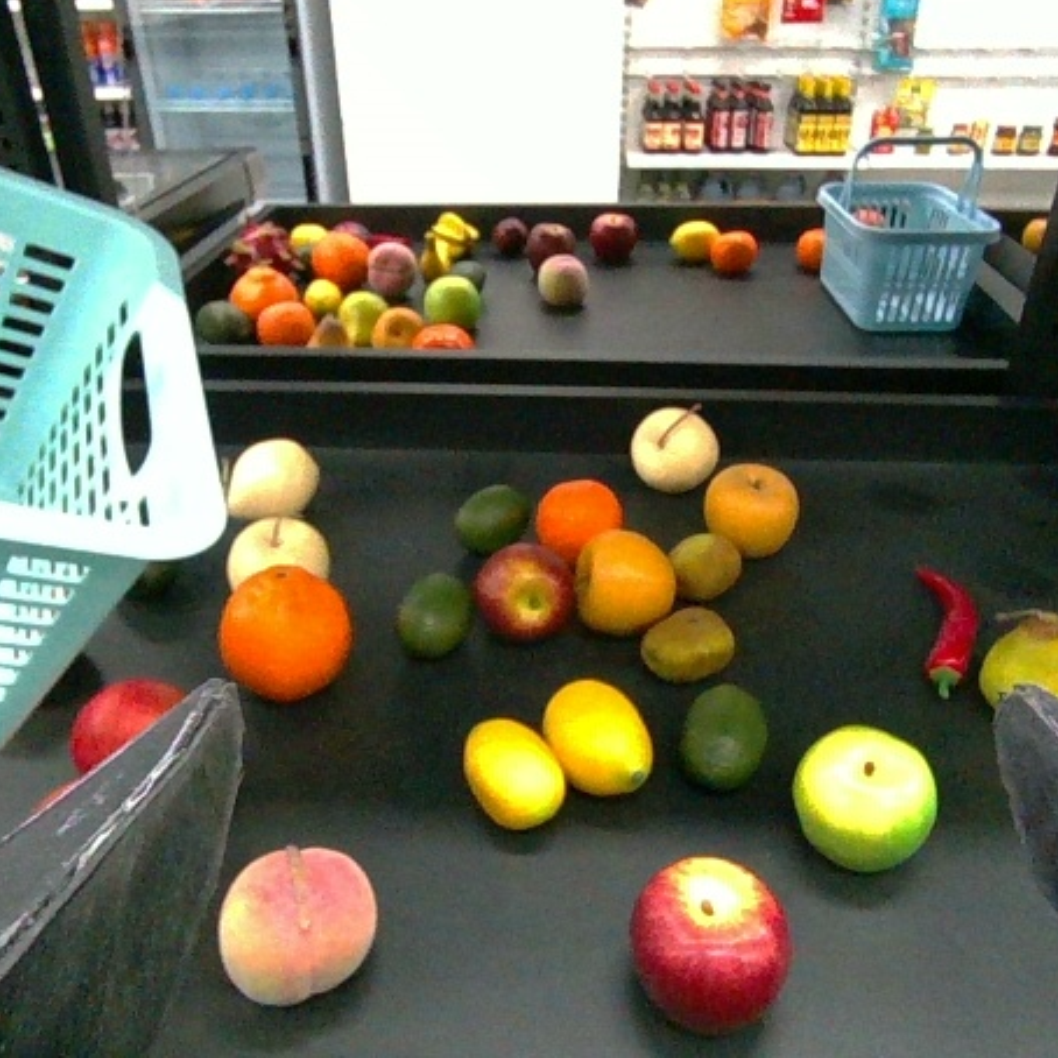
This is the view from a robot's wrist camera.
A gripper closing on the dark green fruit needs an opening of about 5.7 cm.
The dark green fruit sits 61.6 cm from the camera.
